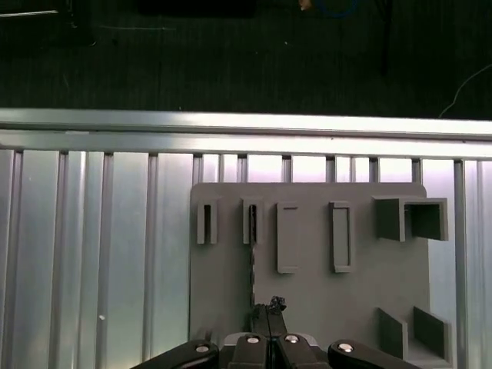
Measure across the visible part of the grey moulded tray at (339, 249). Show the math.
True size ≈ 20.9 cm
Opposite edges: (190, 275), (428, 275)
Size in pixels = 428 - 190 = 238 px
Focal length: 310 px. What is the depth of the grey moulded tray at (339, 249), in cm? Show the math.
Distance = focal length * true size / size in pixels = 310 * 20.9 / 238 = 27.2 cm
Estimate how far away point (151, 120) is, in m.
0.269
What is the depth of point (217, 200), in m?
0.263
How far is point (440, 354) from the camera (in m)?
0.230
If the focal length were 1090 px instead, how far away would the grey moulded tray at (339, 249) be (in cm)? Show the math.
Distance = focal length * true size / size in pixels = 1090 * 20.9 / 238 = 95.7 cm
